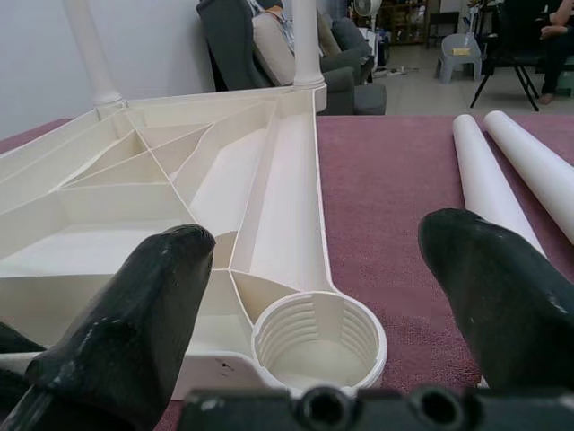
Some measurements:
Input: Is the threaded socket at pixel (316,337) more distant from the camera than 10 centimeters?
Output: Yes
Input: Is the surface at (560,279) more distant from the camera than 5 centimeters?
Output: Yes
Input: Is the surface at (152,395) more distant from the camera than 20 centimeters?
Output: No
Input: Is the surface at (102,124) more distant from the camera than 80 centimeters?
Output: No
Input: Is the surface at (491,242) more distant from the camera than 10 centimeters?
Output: No
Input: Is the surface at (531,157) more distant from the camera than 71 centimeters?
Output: No
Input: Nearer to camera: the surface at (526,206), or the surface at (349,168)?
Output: The surface at (526,206)
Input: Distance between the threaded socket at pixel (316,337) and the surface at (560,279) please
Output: Approximately 11.7 centimeters
